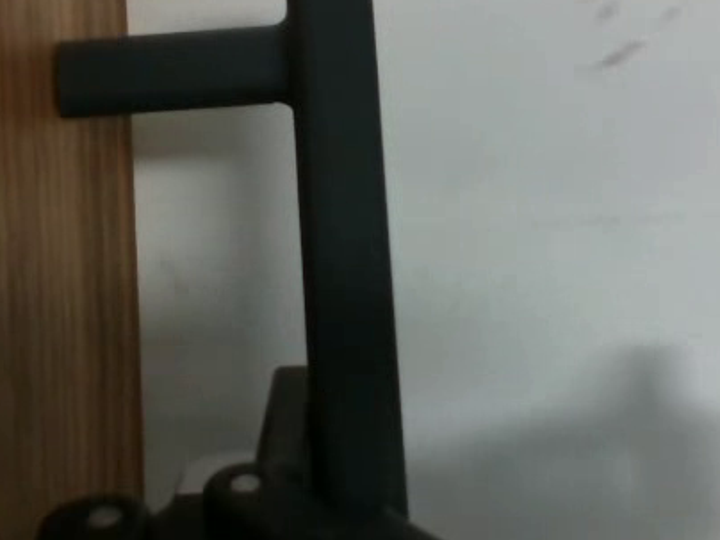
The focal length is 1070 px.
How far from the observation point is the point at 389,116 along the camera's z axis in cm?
24.2

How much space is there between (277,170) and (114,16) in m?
0.048

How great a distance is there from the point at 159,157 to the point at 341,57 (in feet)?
0.308

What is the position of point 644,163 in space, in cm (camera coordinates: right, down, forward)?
(6.3, -2.4, 23.7)

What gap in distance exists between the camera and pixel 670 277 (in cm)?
23.3

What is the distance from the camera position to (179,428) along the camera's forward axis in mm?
236

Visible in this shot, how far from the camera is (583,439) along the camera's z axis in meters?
0.230

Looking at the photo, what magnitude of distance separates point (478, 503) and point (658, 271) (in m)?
0.063

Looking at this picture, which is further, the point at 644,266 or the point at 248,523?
the point at 644,266

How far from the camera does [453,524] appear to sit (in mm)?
229

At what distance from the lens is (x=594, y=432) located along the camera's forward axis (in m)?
0.230

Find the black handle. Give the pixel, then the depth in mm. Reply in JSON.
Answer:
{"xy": [341, 209], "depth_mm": 158}

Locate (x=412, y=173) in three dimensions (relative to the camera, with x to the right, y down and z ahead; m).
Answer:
(0.012, -0.022, 0.240)

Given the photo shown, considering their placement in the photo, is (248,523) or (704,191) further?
(704,191)

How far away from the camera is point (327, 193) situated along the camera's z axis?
6.22 inches

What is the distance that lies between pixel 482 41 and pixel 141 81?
3.77 inches

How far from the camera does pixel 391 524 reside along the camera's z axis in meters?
0.120
